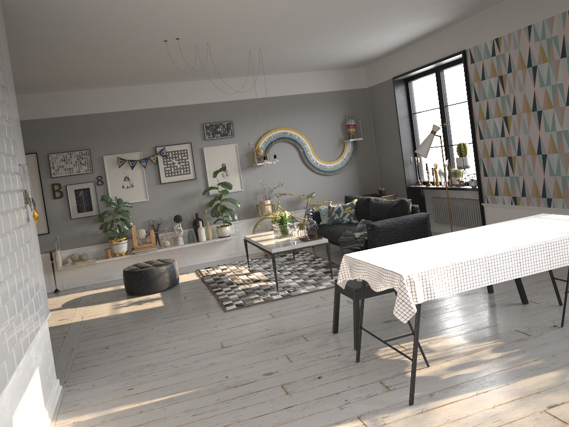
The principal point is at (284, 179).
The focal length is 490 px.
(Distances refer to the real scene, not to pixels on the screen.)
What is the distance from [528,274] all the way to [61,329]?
186 inches

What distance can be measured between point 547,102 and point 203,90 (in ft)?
16.7

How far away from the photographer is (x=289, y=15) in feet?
16.8

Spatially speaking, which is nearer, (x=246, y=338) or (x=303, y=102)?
(x=246, y=338)

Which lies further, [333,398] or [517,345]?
[517,345]

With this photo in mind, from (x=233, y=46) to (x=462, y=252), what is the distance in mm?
4074

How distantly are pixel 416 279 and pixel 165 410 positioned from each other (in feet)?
6.08

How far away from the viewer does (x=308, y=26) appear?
5667 millimetres

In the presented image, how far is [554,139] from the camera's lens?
531 centimetres

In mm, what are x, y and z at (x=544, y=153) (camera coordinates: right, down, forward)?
(2893, -290, 5463)

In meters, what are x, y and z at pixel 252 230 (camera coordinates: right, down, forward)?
(-0.55, 0.87, 8.41)

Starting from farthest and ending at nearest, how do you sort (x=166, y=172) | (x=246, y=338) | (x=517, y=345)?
(x=166, y=172), (x=246, y=338), (x=517, y=345)

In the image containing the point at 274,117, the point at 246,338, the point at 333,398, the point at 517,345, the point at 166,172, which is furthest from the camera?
the point at 274,117

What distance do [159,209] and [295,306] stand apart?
365 centimetres

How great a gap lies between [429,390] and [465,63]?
4665 mm

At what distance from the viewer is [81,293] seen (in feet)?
23.2

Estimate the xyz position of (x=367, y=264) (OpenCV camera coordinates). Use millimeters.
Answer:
(540, 552, 3216)

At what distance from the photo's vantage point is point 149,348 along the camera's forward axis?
4.44 metres

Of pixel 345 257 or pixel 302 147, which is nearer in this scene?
pixel 345 257

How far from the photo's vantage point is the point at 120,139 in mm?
7775

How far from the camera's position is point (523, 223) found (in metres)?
3.84

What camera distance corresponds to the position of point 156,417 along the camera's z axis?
3.16 metres

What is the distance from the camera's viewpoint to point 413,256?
10.6ft
